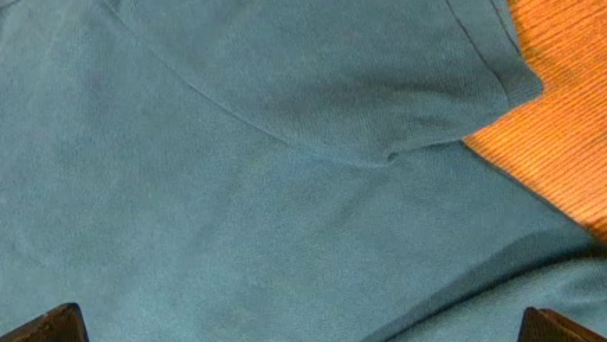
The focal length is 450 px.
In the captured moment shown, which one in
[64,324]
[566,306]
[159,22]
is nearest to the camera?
[64,324]

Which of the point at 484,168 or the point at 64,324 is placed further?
the point at 484,168

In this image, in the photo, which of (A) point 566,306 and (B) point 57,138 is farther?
(B) point 57,138

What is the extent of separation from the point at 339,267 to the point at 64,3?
216 millimetres

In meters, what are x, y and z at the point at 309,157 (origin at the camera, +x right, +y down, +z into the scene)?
(0.003, -0.007, 0.242)

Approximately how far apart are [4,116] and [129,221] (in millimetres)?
97

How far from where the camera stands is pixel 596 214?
0.745 ft

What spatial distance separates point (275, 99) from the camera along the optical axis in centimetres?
24.5

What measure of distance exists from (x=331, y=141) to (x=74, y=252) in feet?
0.513

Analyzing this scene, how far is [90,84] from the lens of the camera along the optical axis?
25.6 cm

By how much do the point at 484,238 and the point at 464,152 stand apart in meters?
0.046

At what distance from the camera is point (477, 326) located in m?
0.230

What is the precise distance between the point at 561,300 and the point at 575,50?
13.0cm

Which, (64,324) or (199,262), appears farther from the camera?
(199,262)

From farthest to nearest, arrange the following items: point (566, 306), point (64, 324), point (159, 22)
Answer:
1. point (159, 22)
2. point (566, 306)
3. point (64, 324)

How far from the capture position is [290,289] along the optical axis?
0.790 ft

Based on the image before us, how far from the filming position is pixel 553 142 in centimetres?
23.0

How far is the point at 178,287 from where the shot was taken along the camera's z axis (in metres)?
0.247

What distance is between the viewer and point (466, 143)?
0.768 ft

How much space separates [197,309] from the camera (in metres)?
0.246

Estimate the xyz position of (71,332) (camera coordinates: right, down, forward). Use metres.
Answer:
(-0.046, 0.032, 0.090)

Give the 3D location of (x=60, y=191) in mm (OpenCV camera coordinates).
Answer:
(-137, 11, 256)

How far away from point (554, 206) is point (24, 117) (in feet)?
0.970
